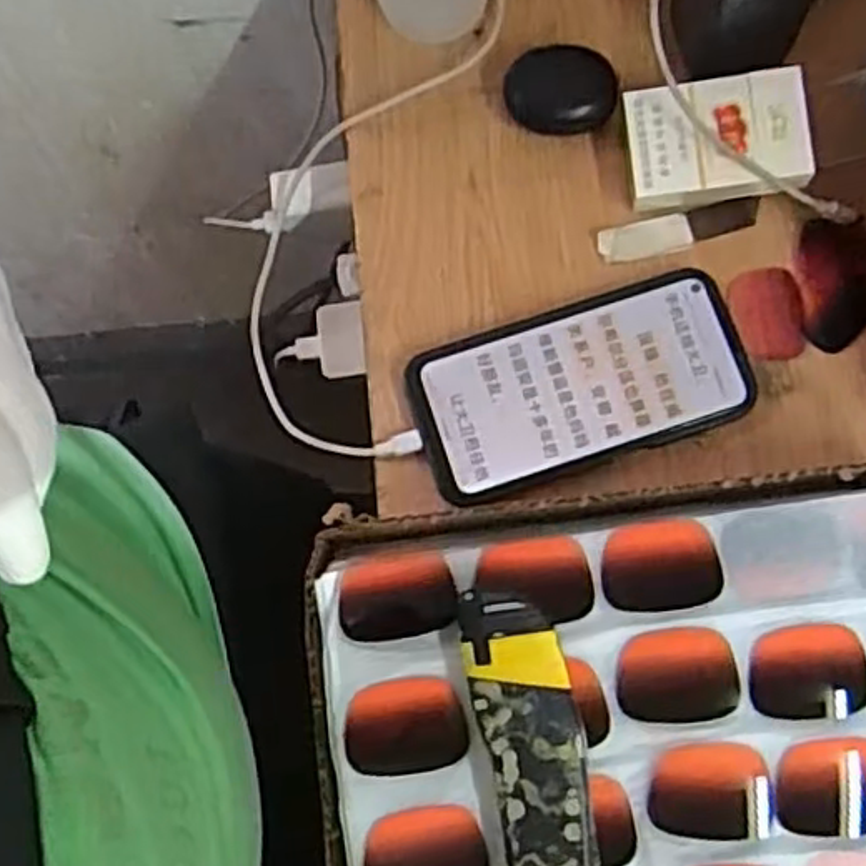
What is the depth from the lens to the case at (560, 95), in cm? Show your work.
Edge pixels: (502, 90), (619, 90)
Physical span across the line of sight: about 6.2 cm
Span in pixels = 619 - 502 = 117 px
Focal length: about 1000 px
Depth = focal length * physical span / span in pixels = 1000 * 6.2 / 117 = 53.0 cm
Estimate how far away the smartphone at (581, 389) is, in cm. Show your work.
Edge pixels: (419, 438), (740, 338)
Physical span across the line of sight: about 16.8 cm
Span in pixels = sqrt((740 - 419)^2 + (438 - 338)^2) = 336 px
Depth = focal length * physical span / span in pixels = 1000 * 16.8 / 336 = 50.0 cm
